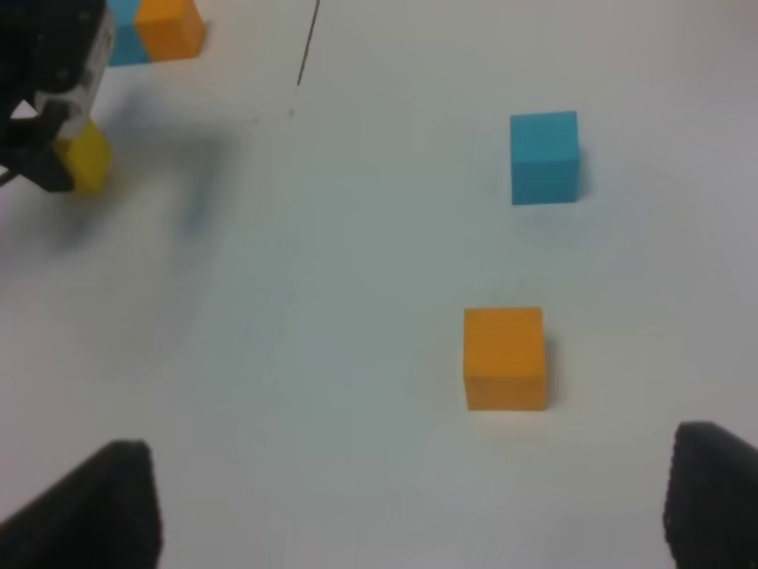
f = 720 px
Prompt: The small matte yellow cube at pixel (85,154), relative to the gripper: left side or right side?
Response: Left

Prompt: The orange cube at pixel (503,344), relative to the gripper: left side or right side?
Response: Right

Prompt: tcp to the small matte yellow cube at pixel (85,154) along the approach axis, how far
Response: Approximately 38.7 cm

